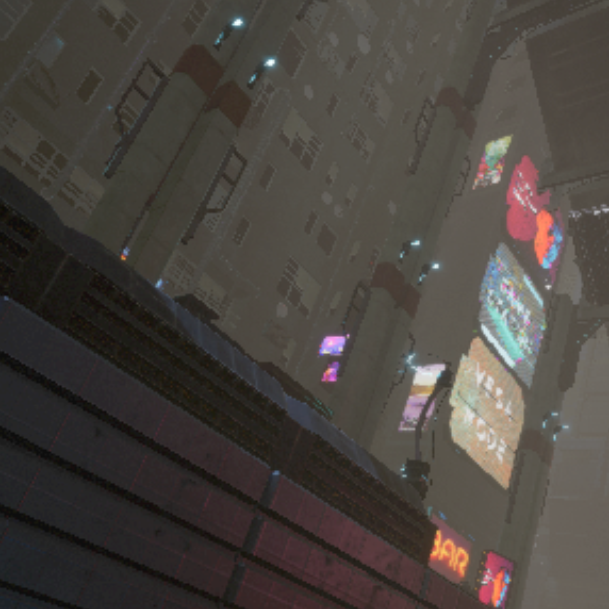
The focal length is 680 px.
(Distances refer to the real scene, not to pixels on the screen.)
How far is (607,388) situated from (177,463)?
62.1 m

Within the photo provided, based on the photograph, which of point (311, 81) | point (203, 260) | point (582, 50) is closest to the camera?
point (203, 260)

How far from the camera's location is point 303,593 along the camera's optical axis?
13478 mm

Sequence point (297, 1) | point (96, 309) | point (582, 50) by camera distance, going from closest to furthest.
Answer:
point (96, 309) → point (297, 1) → point (582, 50)

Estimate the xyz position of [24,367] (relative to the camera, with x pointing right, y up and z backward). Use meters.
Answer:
(-4.04, -0.99, -10.26)

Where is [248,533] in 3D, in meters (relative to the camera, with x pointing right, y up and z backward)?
(-1.07, -4.49, -12.86)

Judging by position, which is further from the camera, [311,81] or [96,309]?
[311,81]

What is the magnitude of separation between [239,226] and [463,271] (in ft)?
57.4

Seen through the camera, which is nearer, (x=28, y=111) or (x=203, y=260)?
(x=28, y=111)

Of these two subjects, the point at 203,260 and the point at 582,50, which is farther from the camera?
the point at 582,50

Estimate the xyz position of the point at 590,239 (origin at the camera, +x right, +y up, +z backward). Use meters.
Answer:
(13.49, 2.89, -31.63)

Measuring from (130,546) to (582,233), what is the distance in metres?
26.1

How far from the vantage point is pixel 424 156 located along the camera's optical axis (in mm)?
26827

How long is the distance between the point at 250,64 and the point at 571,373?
21.8 meters

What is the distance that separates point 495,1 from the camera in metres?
32.0

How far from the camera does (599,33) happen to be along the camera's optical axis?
28.6 m

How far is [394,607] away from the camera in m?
15.4

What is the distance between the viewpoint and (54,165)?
23.4 m

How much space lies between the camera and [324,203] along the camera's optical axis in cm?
3242

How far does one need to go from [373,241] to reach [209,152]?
576 inches

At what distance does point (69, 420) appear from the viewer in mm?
10559

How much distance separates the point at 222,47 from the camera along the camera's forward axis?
1984 cm

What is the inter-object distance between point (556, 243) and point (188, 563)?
42.6m
